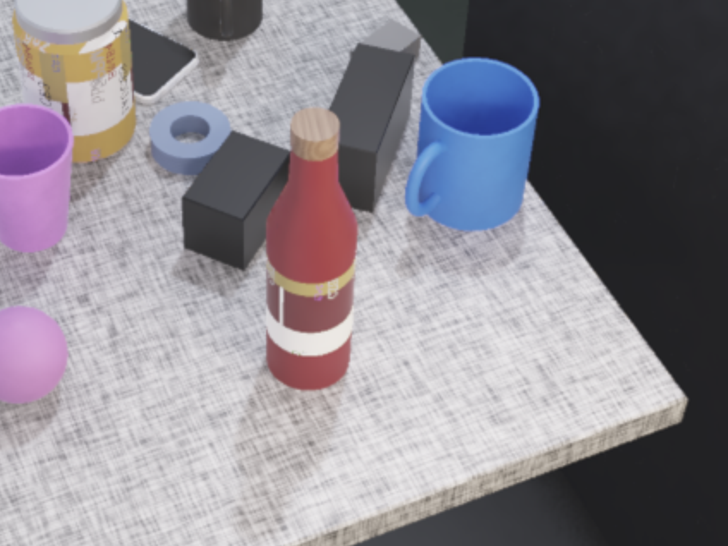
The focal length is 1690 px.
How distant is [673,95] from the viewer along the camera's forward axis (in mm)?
1649

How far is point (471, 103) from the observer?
130.7 centimetres

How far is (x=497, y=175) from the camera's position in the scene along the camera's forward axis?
1.25m

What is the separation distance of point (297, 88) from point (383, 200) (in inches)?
5.60

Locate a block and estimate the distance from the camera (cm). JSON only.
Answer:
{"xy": [234, 200], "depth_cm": 122.8}

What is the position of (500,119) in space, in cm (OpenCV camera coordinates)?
(10.6, -11.9, 131.0)

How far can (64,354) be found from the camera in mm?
1150

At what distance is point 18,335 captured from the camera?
112.7 centimetres

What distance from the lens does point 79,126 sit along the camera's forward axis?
4.224ft

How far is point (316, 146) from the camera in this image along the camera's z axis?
102.8 centimetres

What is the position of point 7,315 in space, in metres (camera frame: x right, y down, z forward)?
(-0.241, 0.029, 1.138)

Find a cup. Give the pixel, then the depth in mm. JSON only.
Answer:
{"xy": [18, 151], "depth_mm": 1260}

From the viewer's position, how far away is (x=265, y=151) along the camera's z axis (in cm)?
126.1

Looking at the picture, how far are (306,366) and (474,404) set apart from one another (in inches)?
4.77
